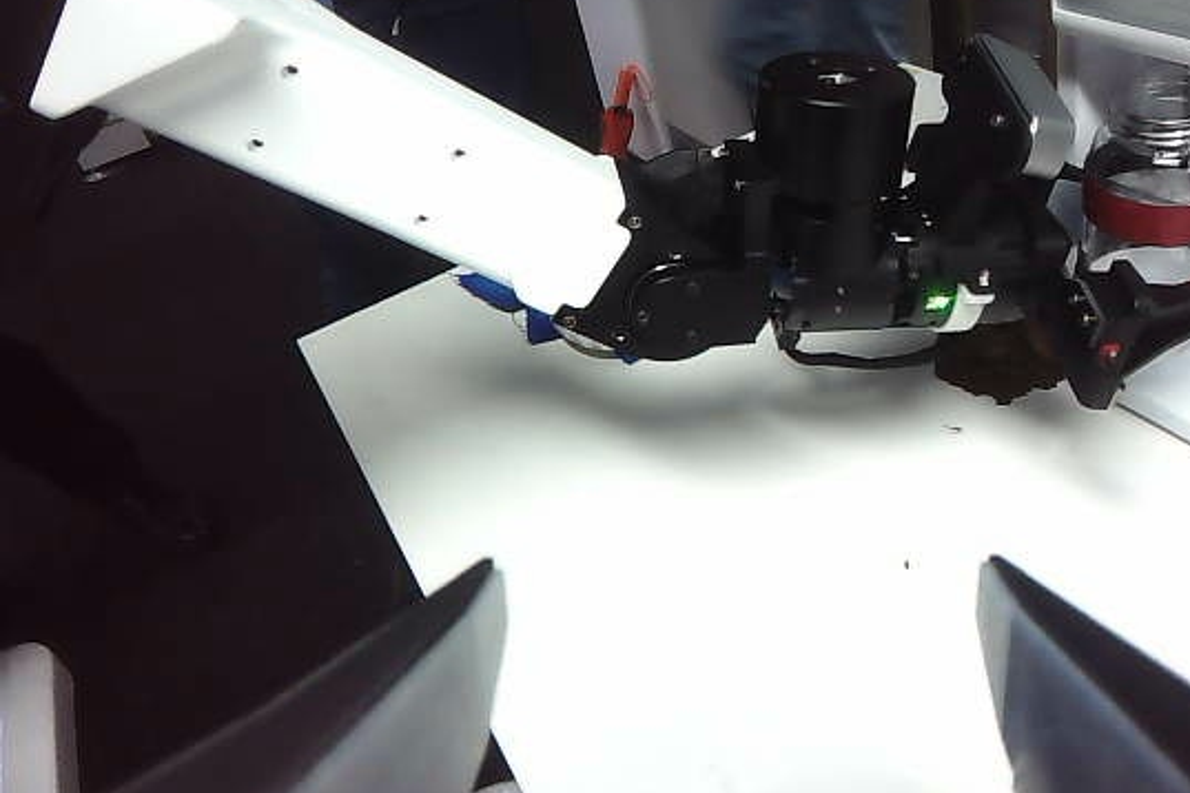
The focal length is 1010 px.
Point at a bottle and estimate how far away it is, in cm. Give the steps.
Position in the image: (1164, 187)
Opposite edges: (1163, 67), (1163, 282)
Size in the image = 282 - 67 = 215 px
Physical size ≈ 9.3 cm
Distance = focal length · physical size / size in the image = 1010 · 9.3 / 215 = 43.7 cm
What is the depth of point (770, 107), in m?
0.40
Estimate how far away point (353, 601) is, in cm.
153.8
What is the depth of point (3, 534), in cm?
186.0
